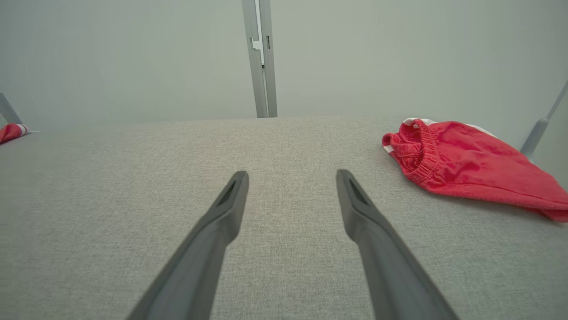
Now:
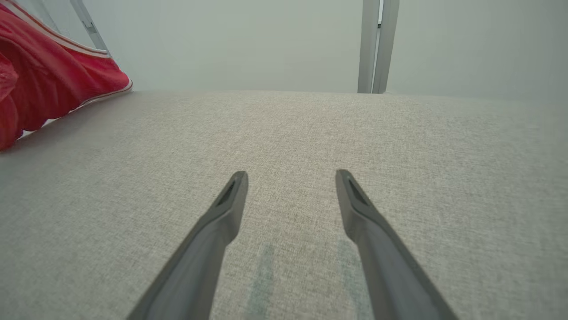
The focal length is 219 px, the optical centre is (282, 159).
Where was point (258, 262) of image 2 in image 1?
[182, 202]
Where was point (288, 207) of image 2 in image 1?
[198, 177]
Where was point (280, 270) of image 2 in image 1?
[194, 201]
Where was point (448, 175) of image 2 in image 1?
[282, 151]
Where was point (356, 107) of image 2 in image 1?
[243, 125]
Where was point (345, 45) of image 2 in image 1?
[242, 84]
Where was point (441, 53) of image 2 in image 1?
[306, 88]
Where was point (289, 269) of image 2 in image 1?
[199, 200]
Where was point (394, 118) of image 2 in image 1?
[263, 129]
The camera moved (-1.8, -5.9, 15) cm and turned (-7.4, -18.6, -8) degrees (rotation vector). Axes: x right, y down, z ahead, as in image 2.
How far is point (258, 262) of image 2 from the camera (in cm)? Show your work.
Match in image 1: (182, 202)
Lens distortion: small
With the camera's turn undone = (182, 202) rotated by (7.4, 18.6, 8) degrees = (257, 162)
Disparity in y = 162 − 262 = -100 px
Pixels from centre = 162 − 159 = 3 px
Depth = (focal length × move down − pixels from centre × move ahead) ÷ disparity = (219 × (-5.9) − 3 × 15) ÷ (-100) = (-1292.1 − 45) ÷ (-100) = -1337.1 ÷ (-100) = 13.4 cm
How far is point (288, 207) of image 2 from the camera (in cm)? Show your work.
Match in image 1: (198, 177)
Lens distortion: small
With the camera's turn undone = (198, 177) rotated by (7.4, 18.6, 8) degrees = (273, 142)
Disparity in y = 142 − 207 = -65 px
Pixels from centre = 142 − 159 = -17 px
Depth = (focal length × move down − pixels from centre × move ahead) ÷ disparity = (219 × (-5.9) − (-17) × 15) ÷ (-65) = (-1292.1 − (-255)) ÷ (-65) = -1037.1 ÷ (-65) = 16.0 cm
